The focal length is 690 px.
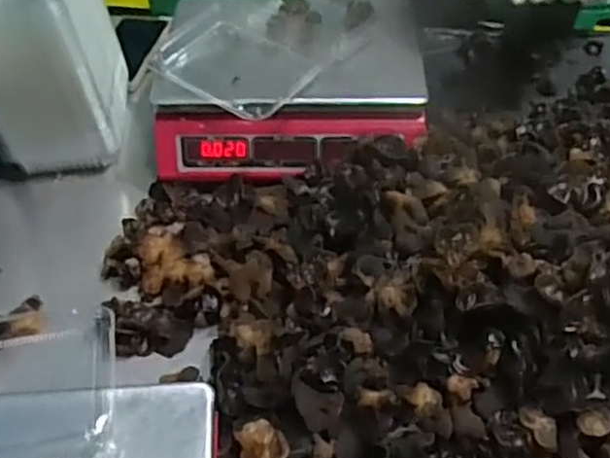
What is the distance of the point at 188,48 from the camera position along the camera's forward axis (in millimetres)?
779

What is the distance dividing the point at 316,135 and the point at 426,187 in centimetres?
14.2

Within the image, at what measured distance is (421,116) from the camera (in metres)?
0.747

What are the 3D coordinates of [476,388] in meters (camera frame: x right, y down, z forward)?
(0.137, 0.128, 0.543)

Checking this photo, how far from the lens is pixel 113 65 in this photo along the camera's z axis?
819 mm

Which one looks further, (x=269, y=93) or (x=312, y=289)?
(x=269, y=93)

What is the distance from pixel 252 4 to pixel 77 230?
349 millimetres

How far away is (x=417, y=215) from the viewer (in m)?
0.649

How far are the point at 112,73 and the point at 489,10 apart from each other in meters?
0.534

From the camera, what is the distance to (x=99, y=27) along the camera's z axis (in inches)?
30.53

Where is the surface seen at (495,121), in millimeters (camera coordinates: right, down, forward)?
(223, -126, 798)

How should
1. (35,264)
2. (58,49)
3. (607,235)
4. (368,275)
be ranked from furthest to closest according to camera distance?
(35,264) > (58,49) > (368,275) > (607,235)

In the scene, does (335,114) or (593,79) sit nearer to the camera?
(335,114)

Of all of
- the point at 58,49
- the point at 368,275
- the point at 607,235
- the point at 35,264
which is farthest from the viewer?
the point at 35,264

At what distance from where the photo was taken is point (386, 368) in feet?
1.823

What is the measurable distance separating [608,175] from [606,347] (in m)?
0.171

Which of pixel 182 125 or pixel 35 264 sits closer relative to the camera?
pixel 182 125

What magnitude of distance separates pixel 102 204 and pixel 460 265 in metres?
0.503

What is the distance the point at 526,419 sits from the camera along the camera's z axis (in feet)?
1.736

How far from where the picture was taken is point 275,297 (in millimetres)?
645

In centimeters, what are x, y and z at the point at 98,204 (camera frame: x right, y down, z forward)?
(-26.0, -3.0, 87.6)

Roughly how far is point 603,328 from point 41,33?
1.906 ft

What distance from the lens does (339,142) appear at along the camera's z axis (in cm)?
74.1
